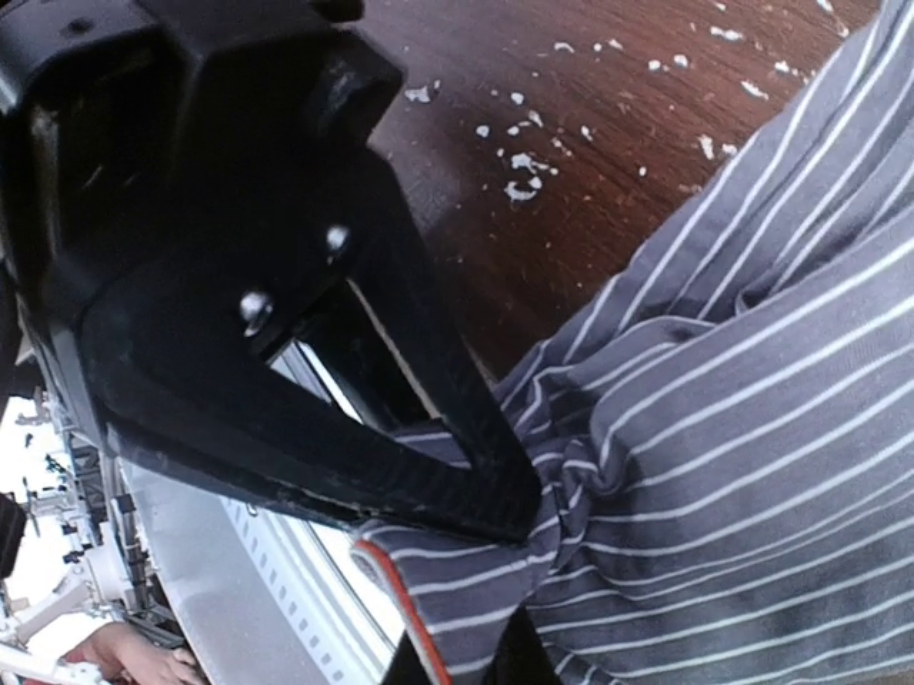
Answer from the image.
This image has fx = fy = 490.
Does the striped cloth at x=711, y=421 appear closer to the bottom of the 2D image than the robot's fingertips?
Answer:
no
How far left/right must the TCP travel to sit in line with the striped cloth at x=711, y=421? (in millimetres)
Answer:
right: 43 mm
